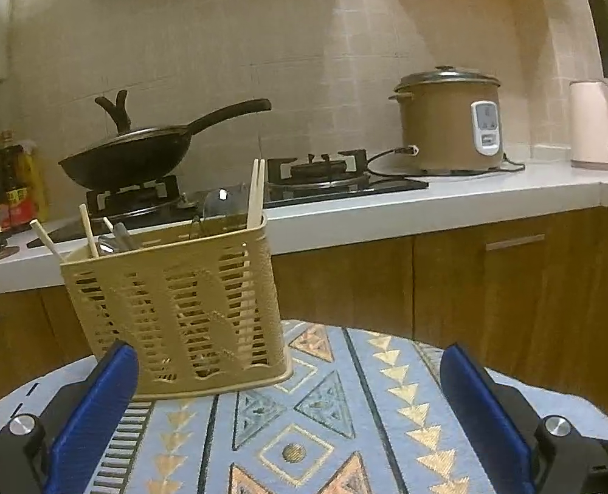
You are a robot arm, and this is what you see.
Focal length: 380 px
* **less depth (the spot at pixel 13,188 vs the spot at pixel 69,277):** spot at pixel 69,277
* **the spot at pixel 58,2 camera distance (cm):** 82.7
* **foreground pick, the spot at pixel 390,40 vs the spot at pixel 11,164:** spot at pixel 11,164
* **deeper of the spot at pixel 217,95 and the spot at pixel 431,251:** spot at pixel 217,95
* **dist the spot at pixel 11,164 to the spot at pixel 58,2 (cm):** 57.3
